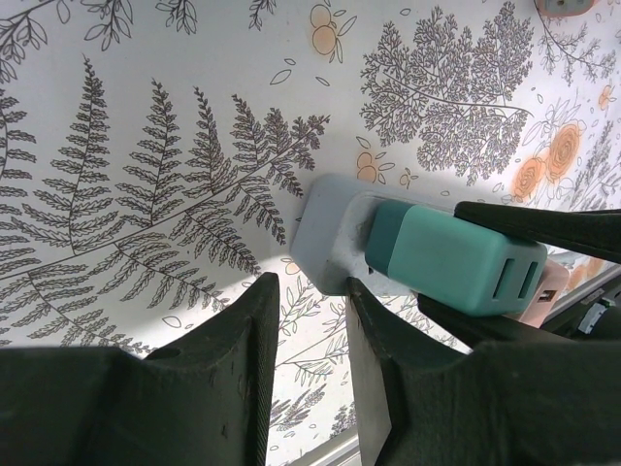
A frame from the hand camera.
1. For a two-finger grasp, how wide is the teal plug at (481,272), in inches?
1.0 in
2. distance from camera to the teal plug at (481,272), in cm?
10.6 cm
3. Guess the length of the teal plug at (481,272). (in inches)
2.2 in
